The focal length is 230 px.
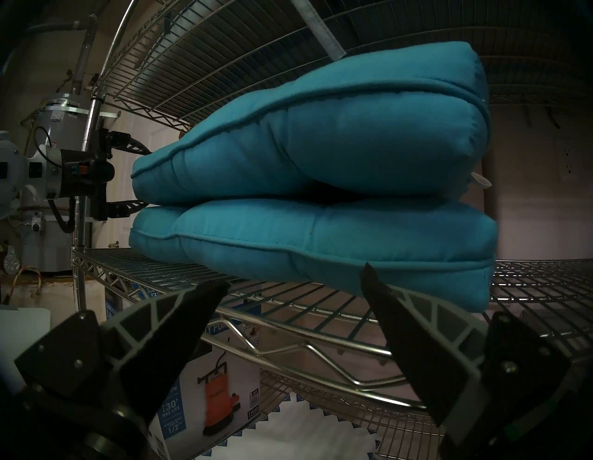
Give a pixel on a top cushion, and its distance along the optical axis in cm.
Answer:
(321,129), 13.2 cm

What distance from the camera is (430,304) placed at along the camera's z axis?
7.7cm

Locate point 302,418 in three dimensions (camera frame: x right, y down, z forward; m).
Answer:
(0.018, 0.398, 0.407)

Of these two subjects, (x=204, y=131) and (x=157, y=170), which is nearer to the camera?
(x=204, y=131)

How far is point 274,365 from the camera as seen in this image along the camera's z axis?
0.118 metres

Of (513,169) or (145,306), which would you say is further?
(513,169)

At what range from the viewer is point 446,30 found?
0.260 meters

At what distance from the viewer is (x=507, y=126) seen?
0.446 metres

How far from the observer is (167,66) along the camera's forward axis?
1.222 ft

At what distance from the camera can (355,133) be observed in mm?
120

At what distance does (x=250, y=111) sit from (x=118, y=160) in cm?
193.8

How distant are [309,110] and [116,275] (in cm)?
27.3

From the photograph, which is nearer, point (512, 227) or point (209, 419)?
point (209, 419)

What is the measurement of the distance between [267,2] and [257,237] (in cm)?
31.5

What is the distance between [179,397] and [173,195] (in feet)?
1.036

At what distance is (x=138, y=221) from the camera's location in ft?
1.116

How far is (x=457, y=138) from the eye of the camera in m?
0.095

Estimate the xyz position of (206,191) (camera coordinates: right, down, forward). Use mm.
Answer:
(-101, -38, 255)
